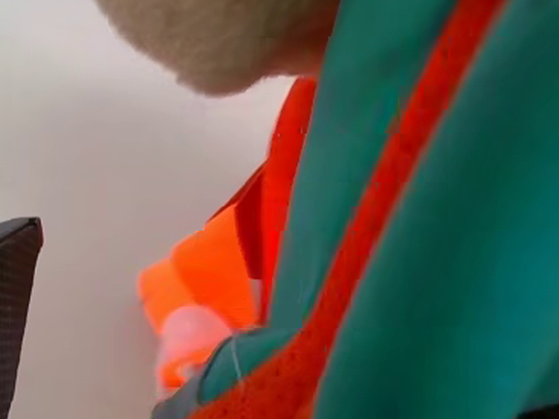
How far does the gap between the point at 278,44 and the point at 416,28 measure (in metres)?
0.03

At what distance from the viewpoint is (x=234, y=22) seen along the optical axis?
9.0cm

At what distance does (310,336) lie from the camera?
0.07 metres

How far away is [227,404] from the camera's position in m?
0.09

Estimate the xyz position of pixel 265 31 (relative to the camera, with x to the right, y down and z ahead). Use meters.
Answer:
(-0.002, -0.027, 0.091)

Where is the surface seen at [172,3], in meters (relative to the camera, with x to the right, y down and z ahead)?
(-0.016, -0.031, 0.089)

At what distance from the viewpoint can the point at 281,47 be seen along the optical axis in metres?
0.09

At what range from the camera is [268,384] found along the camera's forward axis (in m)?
0.08

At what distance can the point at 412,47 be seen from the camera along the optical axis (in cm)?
7.1

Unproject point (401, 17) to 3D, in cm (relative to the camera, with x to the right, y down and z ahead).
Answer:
(1.4, -2.2, 7.1)

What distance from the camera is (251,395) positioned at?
0.269 ft

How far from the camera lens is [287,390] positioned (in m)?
0.08

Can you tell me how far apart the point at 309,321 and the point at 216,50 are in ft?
0.14

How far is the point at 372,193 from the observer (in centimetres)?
7.2

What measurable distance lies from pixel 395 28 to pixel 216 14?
3.0cm
